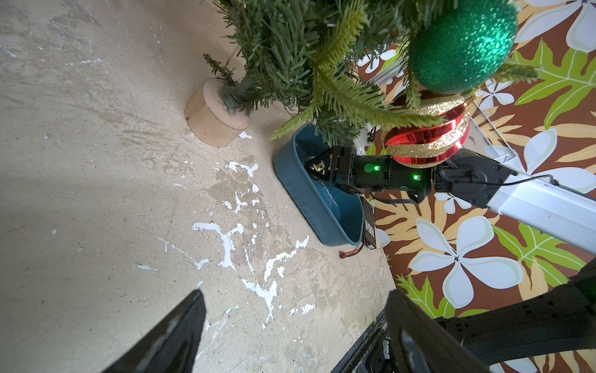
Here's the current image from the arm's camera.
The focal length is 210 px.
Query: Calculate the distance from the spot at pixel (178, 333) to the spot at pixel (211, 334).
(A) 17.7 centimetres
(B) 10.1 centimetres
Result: A
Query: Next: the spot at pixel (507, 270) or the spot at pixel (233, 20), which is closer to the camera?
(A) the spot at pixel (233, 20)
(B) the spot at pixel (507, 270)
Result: A
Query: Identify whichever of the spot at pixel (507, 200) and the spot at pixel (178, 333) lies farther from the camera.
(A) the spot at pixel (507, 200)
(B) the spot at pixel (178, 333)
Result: A
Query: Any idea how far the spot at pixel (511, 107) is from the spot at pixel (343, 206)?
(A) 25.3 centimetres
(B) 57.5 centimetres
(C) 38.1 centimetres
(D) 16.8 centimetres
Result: B
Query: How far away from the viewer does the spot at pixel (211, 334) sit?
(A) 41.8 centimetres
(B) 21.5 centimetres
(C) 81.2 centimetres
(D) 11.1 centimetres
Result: B
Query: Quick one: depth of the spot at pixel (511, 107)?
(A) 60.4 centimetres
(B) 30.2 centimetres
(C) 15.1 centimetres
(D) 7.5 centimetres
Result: A
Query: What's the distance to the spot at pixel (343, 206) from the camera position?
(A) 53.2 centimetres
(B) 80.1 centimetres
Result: A
